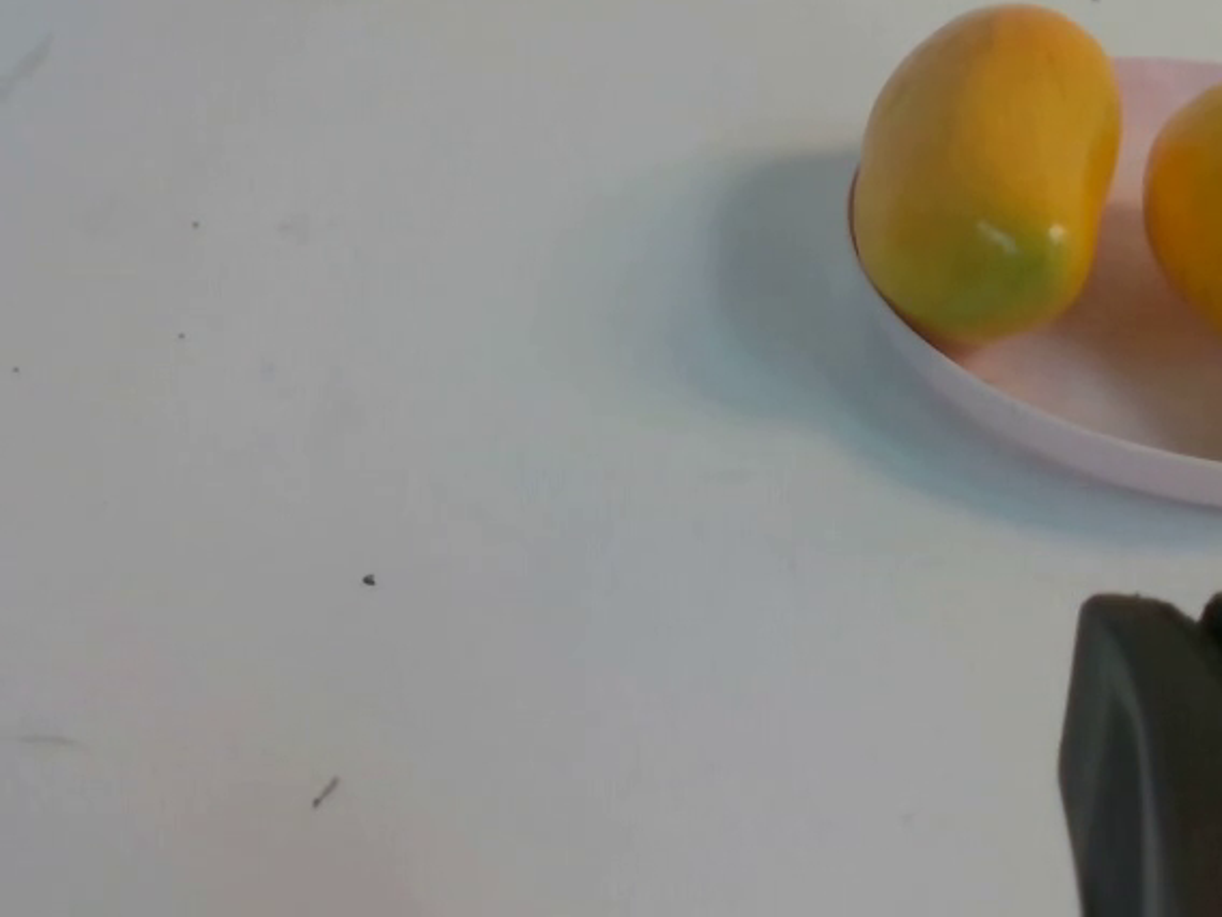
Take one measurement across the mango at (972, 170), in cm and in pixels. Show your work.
Real span ≈ 5.7 cm
Opposite edges: (864, 148), (1104, 198)
Span in pixels = √((1104 - 864)² + (198 - 148)²) = 245 px
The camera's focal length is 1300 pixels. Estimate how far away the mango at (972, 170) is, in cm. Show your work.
Depth = focal length × real span / span in pixels = 1300 × 5.7 / 245 = 30.2 cm
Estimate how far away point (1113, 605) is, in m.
0.108
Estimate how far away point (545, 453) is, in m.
0.312
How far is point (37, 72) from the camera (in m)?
0.465
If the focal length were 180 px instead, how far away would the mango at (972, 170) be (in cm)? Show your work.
Depth = focal length × real span / span in pixels = 180 × 5.7 / 245 = 4.2 cm
